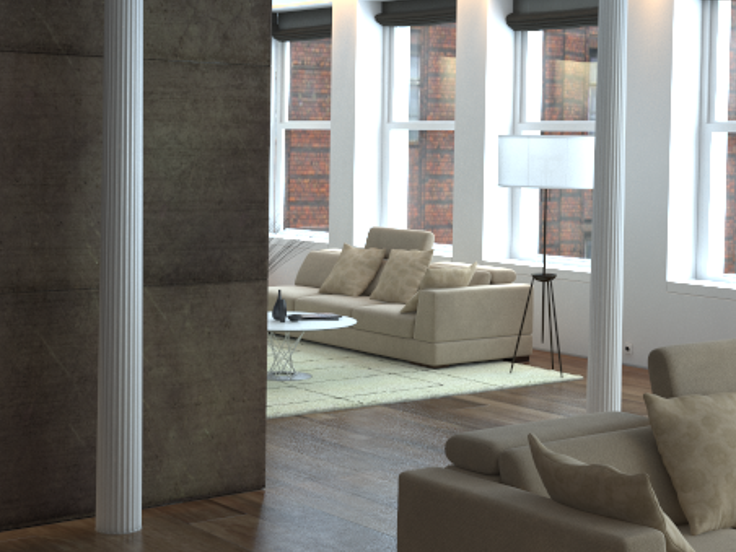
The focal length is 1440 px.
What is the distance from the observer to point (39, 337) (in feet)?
20.3

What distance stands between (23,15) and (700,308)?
234 inches

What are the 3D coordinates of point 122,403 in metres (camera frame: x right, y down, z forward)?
(-1.02, 0.53, 6.10)

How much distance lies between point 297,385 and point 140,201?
3.84m

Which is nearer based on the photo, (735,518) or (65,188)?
(735,518)

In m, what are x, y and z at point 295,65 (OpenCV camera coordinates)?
(-0.75, -2.19, 14.98)

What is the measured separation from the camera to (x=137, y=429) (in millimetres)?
6153

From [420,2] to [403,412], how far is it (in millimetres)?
5413

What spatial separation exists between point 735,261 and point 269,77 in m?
4.96

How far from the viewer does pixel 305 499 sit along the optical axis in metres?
6.77

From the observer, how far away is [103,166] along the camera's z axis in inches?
238

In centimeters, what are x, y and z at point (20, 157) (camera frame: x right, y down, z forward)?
(-145, -50, 605)

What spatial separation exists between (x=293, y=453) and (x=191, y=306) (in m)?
1.44

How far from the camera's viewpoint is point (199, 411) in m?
6.69

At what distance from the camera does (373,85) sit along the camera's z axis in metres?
13.7

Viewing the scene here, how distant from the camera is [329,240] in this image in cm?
1398

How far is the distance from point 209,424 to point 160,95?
5.01 feet

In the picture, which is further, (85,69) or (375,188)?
(375,188)

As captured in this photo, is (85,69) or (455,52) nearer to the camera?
(85,69)

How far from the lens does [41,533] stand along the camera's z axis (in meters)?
6.15

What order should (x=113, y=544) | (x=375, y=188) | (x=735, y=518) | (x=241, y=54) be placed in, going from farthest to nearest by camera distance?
(x=375, y=188)
(x=241, y=54)
(x=113, y=544)
(x=735, y=518)

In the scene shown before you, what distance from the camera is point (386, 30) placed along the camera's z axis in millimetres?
13658

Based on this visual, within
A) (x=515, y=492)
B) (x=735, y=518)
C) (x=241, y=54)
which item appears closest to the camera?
(x=515, y=492)
